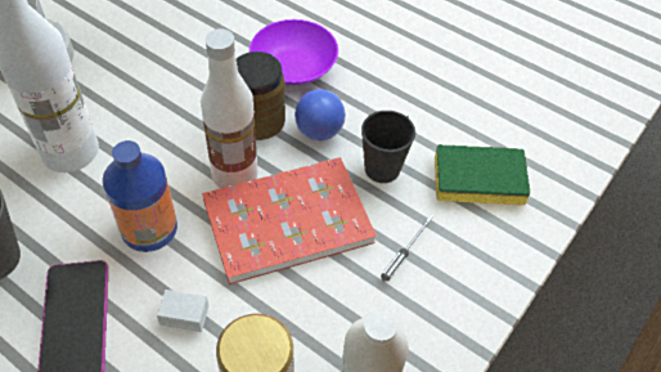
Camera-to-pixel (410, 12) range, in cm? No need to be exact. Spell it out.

one hundred thirteen centimetres

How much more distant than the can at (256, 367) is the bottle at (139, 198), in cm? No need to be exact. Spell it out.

eleven centimetres

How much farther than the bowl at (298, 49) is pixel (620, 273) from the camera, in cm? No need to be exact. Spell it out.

fifty-three centimetres

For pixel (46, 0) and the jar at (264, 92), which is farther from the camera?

pixel (46, 0)

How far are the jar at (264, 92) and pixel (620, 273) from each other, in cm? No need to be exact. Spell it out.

one hundred three centimetres

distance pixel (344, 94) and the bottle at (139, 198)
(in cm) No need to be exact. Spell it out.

thirty-six centimetres

